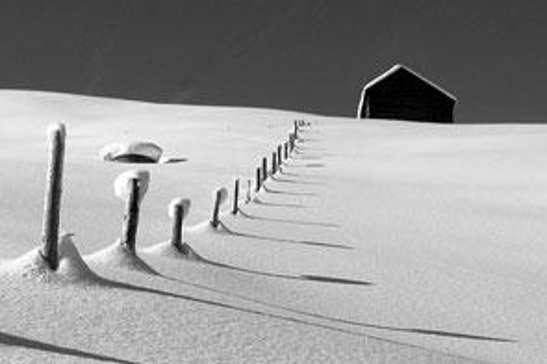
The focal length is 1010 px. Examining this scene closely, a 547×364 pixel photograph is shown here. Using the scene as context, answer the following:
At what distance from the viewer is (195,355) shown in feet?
16.1

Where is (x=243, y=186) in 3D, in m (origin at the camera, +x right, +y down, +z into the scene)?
(-0.57, 0.10, 19.83)

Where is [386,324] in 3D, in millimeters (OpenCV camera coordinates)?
(846, 1065, 7480)

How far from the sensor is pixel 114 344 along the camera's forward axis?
4.86m

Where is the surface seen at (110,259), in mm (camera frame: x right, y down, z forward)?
(-1149, 551, 7293)

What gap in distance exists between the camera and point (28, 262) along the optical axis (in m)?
6.29

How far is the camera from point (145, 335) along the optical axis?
17.0 feet

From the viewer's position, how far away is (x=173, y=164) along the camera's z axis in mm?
25227

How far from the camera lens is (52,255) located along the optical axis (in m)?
6.27

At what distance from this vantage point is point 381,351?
5843mm

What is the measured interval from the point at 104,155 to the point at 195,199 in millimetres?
10666

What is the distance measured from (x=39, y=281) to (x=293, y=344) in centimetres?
159

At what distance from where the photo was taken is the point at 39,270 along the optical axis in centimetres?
621

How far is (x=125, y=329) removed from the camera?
17.1ft
